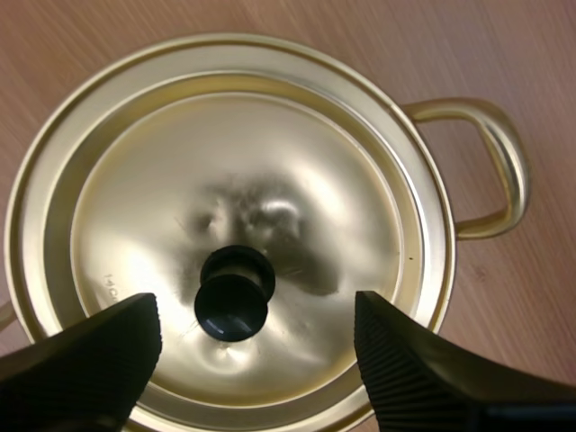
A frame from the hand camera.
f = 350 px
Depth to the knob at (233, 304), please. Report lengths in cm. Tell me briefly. About 11.2 cm.
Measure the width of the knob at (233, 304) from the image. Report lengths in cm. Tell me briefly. 2.3 cm
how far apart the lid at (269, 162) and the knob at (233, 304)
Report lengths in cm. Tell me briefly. Estimated: 5.5 cm.
